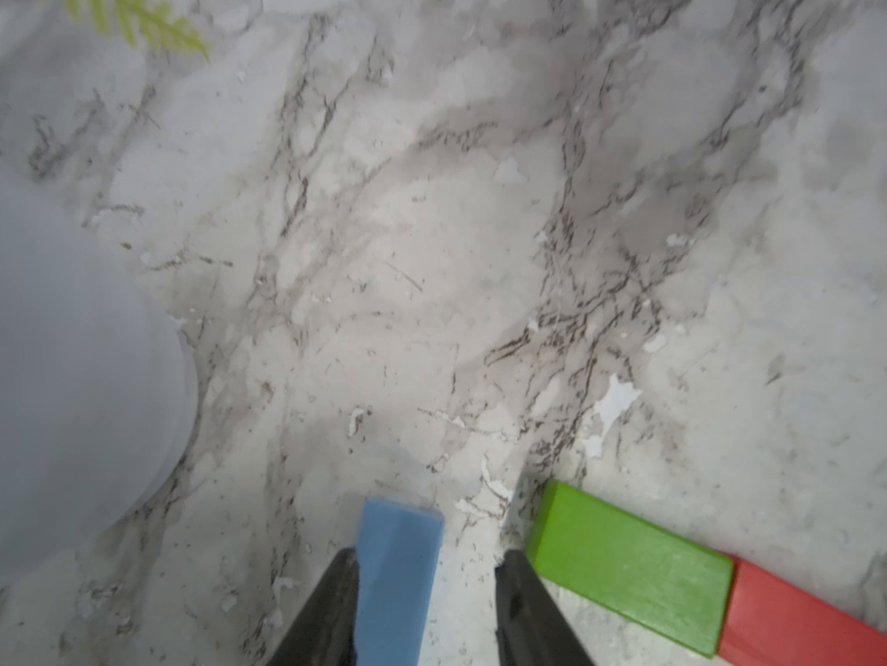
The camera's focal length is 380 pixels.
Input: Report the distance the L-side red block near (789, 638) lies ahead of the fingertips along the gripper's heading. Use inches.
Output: 0.2 in
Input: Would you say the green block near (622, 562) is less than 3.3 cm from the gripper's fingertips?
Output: No
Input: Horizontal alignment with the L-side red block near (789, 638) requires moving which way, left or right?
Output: Right
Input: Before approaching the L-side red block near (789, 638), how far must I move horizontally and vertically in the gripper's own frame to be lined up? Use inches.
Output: Right: 4.5 in and down: 1.7 in
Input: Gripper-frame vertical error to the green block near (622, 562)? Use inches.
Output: Down: 1.1 in
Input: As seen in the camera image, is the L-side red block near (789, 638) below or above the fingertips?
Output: Below
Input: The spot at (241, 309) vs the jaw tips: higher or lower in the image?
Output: Higher
